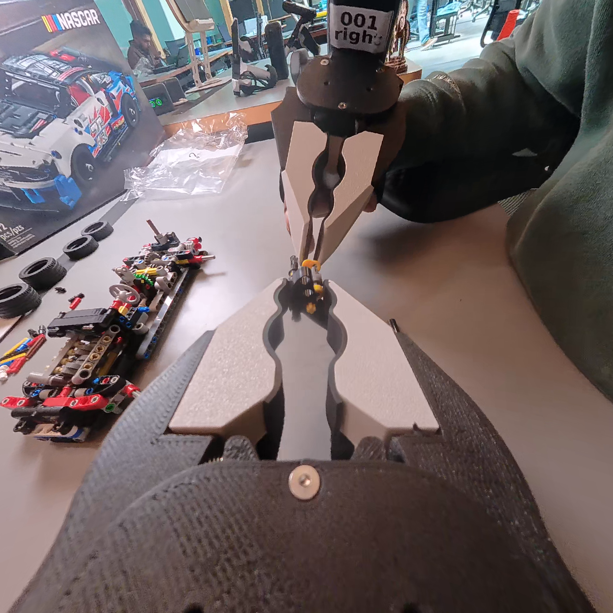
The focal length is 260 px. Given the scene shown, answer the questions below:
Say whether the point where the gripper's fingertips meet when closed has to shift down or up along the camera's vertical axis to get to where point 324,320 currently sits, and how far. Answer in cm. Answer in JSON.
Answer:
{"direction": "down", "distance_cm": 2.5}

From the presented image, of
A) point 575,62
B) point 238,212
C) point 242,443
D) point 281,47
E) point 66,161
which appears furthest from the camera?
point 281,47

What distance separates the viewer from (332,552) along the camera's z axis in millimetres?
42

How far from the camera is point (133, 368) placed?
0.731ft

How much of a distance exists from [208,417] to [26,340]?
343 millimetres

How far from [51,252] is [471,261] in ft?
1.947

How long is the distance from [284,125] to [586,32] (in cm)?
25.1

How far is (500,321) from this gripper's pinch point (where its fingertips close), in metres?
0.155

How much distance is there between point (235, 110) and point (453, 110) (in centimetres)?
49.3

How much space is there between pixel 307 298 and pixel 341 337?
0.048 meters

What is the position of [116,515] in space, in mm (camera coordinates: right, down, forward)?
(-36, 40, 49)

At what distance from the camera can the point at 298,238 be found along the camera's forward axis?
16.5cm

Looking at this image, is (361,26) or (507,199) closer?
(361,26)

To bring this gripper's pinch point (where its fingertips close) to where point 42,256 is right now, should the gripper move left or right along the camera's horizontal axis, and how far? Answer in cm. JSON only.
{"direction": "left", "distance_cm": 42.1}

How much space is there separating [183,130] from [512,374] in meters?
0.717

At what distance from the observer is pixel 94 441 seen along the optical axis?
18.9cm

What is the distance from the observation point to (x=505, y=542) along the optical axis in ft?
0.141

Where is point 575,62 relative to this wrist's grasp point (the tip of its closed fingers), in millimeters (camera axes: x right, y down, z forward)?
(224, -189, 61)

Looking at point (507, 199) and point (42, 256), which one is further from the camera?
point (42, 256)

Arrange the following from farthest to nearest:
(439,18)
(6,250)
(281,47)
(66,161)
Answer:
(439,18), (281,47), (66,161), (6,250)

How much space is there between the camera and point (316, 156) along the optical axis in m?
0.173

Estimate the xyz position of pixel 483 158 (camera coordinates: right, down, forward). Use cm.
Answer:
(21.1, -17.6, 30.6)

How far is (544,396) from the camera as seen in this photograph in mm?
157

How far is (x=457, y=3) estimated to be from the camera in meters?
3.954

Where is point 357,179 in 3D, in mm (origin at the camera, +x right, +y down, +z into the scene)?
(34, -83, 168)

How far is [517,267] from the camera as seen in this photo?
0.219 m

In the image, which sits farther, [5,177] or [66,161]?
[66,161]
